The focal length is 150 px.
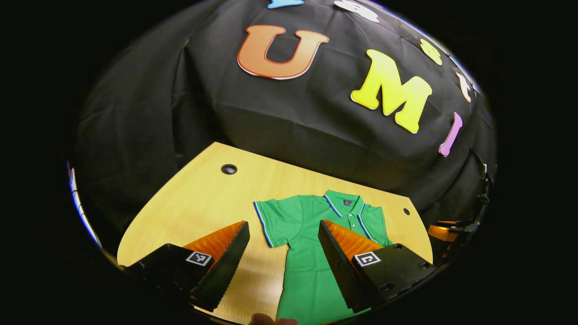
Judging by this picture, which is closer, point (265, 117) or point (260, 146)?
point (265, 117)

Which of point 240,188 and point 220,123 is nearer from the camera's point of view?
point 240,188

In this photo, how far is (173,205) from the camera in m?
0.255

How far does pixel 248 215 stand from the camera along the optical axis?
323 millimetres

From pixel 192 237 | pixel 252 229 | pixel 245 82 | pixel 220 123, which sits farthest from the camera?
pixel 220 123

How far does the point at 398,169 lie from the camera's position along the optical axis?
53.6 centimetres

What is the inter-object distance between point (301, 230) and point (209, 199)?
0.248m

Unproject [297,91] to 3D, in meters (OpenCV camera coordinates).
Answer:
(0.032, -0.288, 0.433)

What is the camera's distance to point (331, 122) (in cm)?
47.7

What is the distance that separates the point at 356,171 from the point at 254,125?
18.45 inches

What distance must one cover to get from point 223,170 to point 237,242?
37.7 cm

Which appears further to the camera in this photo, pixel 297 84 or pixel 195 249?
pixel 297 84

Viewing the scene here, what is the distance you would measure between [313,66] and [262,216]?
0.550m

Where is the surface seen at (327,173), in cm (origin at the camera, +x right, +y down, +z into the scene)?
(16.8, 3.6, 59.7)

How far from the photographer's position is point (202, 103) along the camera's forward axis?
1.476 ft

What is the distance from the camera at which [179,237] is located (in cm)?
19.7

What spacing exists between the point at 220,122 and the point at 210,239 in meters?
0.526

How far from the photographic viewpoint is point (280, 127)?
0.506 meters

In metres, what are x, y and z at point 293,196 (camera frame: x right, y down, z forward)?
(0.018, 0.105, 0.428)

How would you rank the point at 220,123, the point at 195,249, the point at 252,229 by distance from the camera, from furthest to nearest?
the point at 220,123
the point at 252,229
the point at 195,249

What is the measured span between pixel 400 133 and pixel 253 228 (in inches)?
25.21

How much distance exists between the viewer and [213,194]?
339 mm

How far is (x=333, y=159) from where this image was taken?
55.5cm
